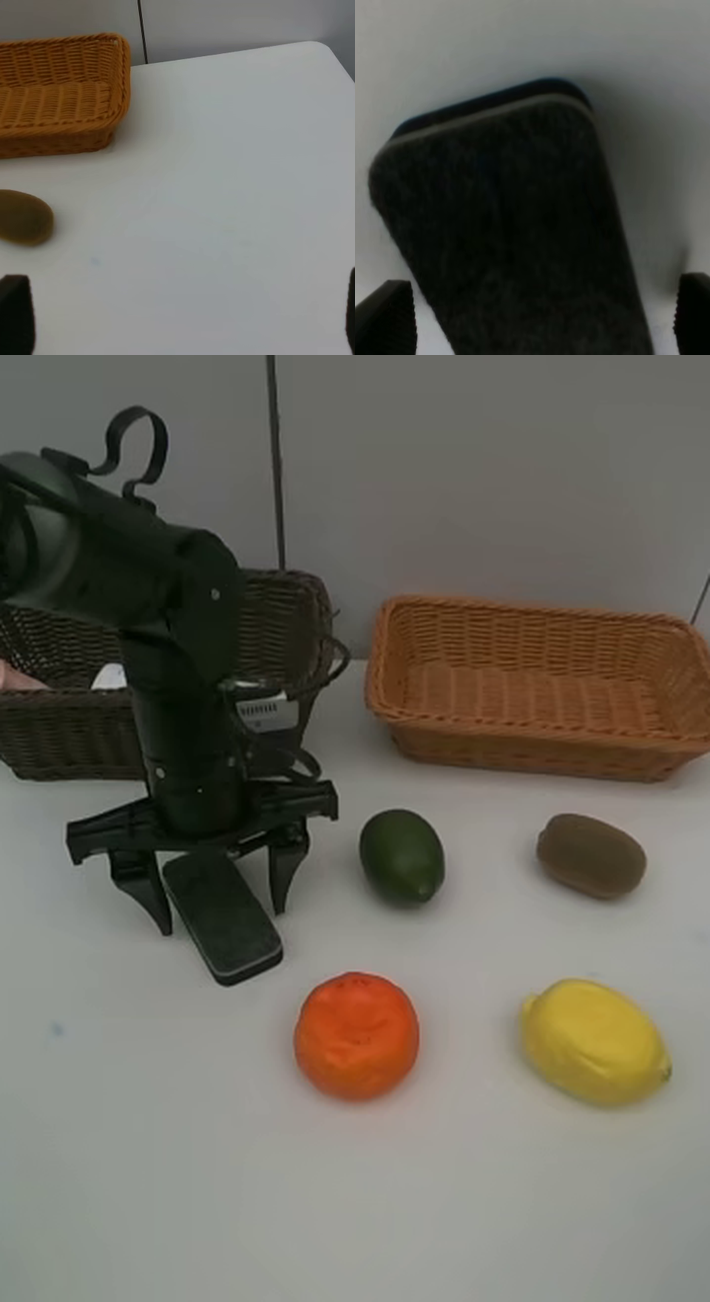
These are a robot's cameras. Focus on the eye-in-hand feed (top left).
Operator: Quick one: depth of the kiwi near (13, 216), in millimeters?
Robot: roughly 429 millimeters
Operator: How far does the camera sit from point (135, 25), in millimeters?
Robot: roughly 661 millimeters
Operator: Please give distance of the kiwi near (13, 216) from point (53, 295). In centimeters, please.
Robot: roughly 8.5 centimeters
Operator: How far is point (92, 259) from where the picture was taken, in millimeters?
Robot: roughly 439 millimeters
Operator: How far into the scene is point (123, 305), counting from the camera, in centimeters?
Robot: roughly 40.3 centimeters
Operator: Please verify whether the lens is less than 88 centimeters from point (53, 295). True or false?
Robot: true
